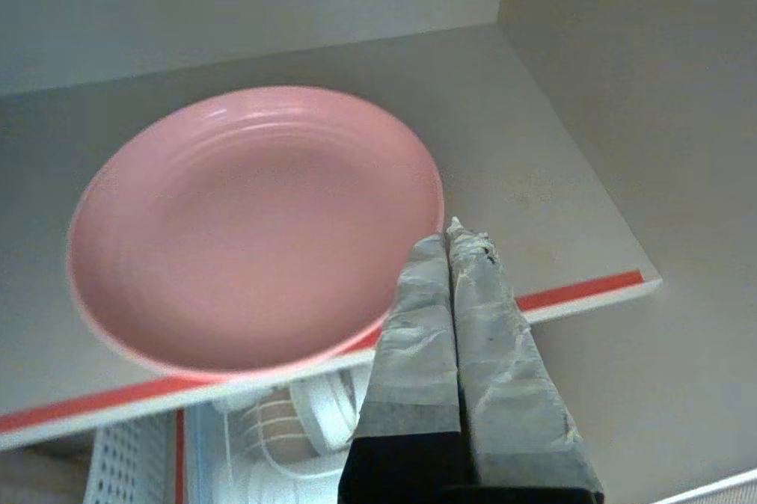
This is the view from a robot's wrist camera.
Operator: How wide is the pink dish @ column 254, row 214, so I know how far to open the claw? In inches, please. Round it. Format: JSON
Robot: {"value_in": 8}
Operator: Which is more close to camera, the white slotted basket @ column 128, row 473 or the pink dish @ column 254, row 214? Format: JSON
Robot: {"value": "pink dish"}
